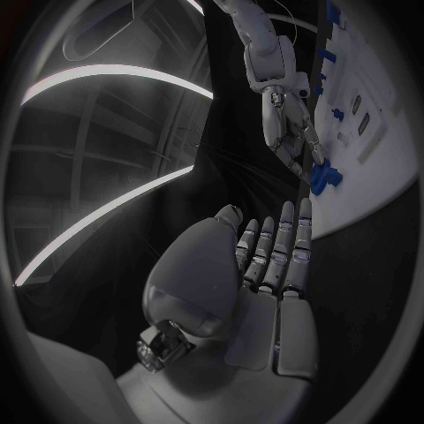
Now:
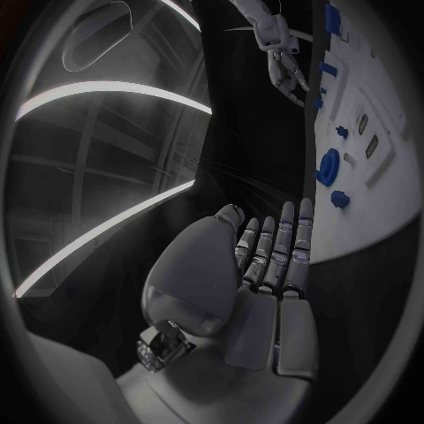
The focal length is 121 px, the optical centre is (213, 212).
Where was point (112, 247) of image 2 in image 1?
[111, 230]
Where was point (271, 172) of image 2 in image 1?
[271, 160]
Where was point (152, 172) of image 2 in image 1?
[151, 156]
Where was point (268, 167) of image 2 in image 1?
[268, 155]
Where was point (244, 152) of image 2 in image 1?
[244, 138]
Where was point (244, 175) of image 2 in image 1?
[244, 161]
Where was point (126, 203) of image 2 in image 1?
[125, 187]
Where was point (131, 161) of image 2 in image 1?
[130, 145]
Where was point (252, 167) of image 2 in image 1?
[252, 154]
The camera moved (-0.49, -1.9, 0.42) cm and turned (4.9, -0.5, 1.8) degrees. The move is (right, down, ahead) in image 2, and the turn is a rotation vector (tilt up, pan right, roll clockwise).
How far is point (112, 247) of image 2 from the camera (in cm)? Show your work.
Match in image 1: (111, 230)
Lens distortion: too large to triangulate
Depth ≈ 66.8 cm
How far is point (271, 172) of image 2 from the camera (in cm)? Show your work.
Match in image 1: (271, 160)
Lens distortion: too large to triangulate
Depth ≈ 118.7 cm
